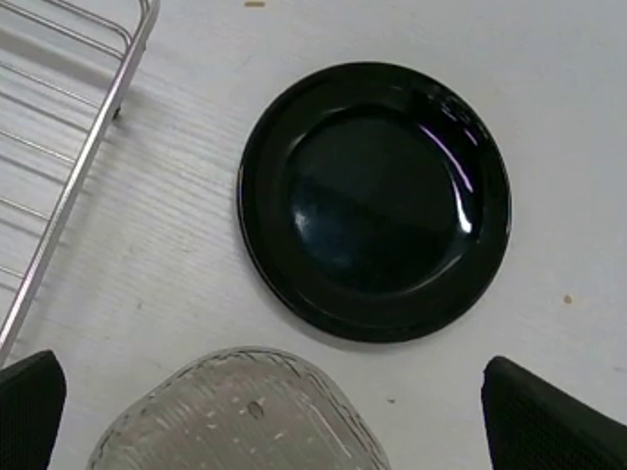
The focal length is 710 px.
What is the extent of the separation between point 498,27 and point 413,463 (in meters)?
0.258

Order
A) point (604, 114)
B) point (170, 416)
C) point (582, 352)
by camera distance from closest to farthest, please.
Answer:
1. point (170, 416)
2. point (582, 352)
3. point (604, 114)

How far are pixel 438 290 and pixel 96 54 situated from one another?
220mm

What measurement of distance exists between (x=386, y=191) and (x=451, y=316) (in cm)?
7.5

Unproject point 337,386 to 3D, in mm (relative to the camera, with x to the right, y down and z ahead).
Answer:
(13, 81, 374)

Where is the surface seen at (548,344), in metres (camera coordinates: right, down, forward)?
(0.135, 0.063, 0.404)

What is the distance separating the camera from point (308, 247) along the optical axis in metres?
0.370

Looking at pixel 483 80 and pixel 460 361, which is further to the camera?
pixel 483 80

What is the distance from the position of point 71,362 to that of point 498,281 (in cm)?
23.7

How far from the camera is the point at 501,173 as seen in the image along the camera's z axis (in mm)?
394

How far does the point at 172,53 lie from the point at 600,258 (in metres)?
0.272

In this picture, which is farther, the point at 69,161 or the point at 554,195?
the point at 554,195

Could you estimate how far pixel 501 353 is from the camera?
0.397 m

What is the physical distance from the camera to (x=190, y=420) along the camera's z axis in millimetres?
352

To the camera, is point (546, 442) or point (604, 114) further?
point (604, 114)

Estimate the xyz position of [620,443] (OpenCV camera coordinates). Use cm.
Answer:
(4.2, 2.8, 9.4)

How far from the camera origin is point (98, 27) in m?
0.379

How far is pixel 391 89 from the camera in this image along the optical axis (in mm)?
390

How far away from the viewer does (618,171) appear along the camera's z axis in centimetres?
43.2

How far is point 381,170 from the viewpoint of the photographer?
387 millimetres

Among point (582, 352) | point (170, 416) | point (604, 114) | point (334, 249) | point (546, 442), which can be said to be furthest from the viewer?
point (604, 114)

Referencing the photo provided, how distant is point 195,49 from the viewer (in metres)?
0.389

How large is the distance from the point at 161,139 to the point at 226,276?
3.15 inches
